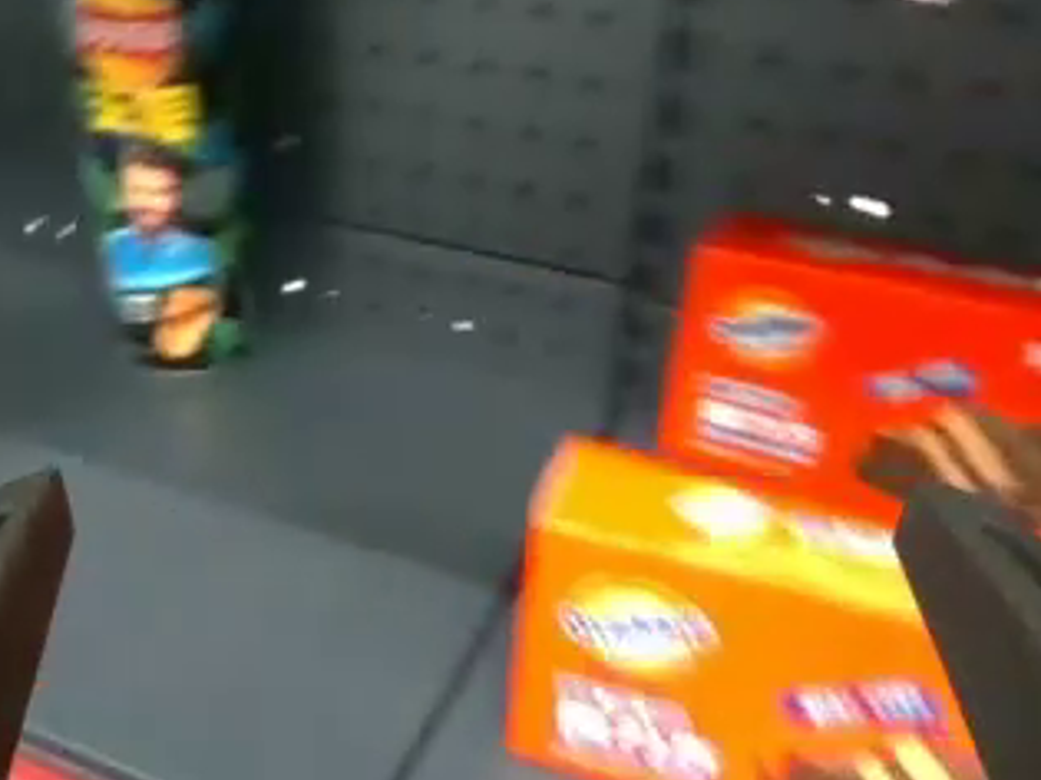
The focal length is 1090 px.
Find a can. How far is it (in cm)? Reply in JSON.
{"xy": [143, 14], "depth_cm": 41.9}
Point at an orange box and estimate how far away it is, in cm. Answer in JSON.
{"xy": [732, 679], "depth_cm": 29.7}
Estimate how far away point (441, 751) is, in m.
0.357
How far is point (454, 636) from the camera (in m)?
0.396
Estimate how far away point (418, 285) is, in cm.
53.6
